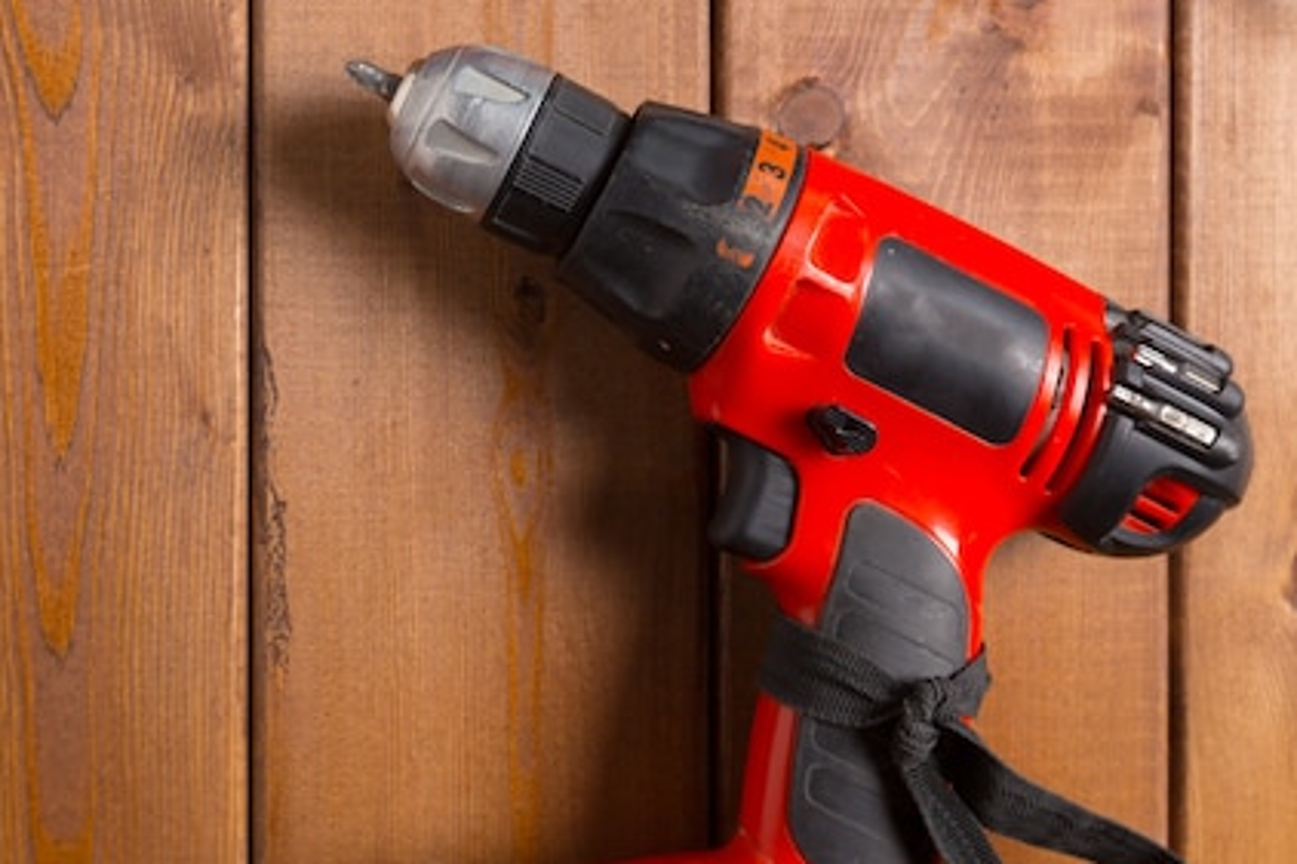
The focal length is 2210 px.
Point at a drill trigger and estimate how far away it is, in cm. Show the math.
Position in the image: (754, 499)
Edges: (751, 441), (754, 558)
Size in pixels = sqrt((754 - 751)^2 + (558 - 441)^2) = 117 px
Actual size: about 2.8 cm
Distance from the camera = focal length * actual size / size in pixels = 2210 * 2.8 / 117 = 52.9 cm
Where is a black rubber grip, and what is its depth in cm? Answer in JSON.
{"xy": [852, 764], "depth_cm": 51.3}
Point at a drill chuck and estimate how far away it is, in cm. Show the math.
Position in the image: (597, 189)
Edges: (351, 69), (763, 269)
Size in pixels = sqrt((763 - 351)^2 + (269 - 69)^2) = 458 px
Actual size: about 10.6 cm
Distance from the camera = focal length * actual size / size in pixels = 2210 * 10.6 / 458 = 51.1 cm
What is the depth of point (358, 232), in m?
0.567
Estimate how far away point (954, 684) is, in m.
0.510
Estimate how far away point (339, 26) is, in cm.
56.6
